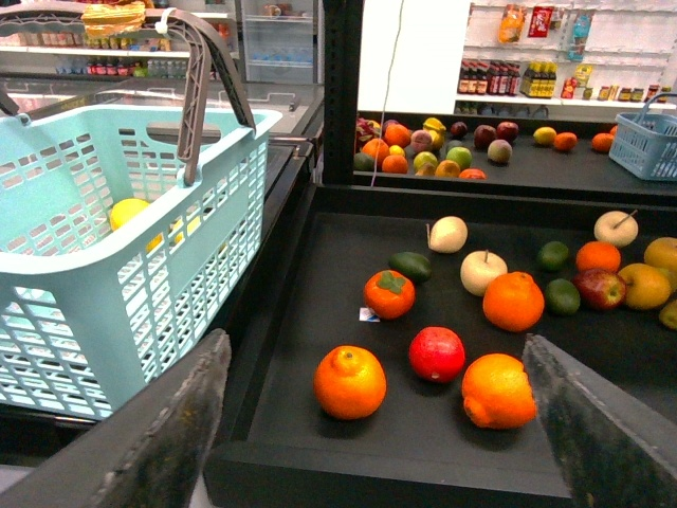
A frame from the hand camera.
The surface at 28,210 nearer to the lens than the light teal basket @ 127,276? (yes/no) no
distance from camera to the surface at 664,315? 71 cm
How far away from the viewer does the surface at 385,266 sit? 85 cm
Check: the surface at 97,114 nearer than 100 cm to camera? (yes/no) yes
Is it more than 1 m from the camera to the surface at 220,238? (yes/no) no
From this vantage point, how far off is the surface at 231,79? 38 cm
